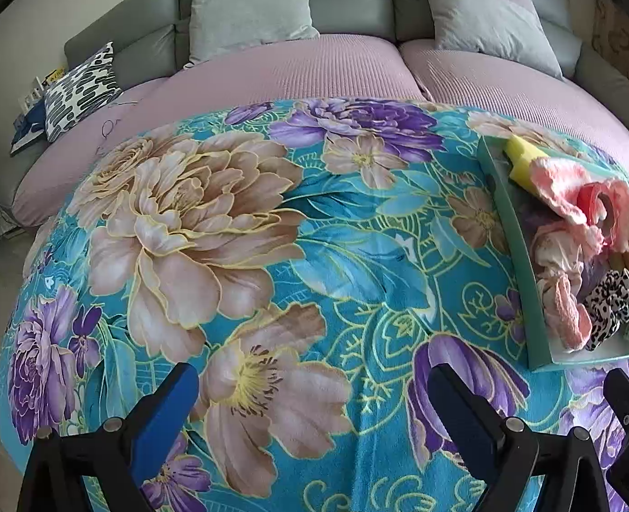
line length the tray near (520, 265) to the pink cover near (294, 75) (inches) = 18
the pink cover near (294, 75) farther than the spot at pixel (457, 153) by (inches) = 7
measured distance the spot at pixel (456, 178) to the spot at pixel (214, 169) (inches) = 10
the tray near (520, 265) vs the spot at pixel (214, 169) closest = tray near (520, 265)
the floral blanket near (266, 246) camera range (inches) = 9
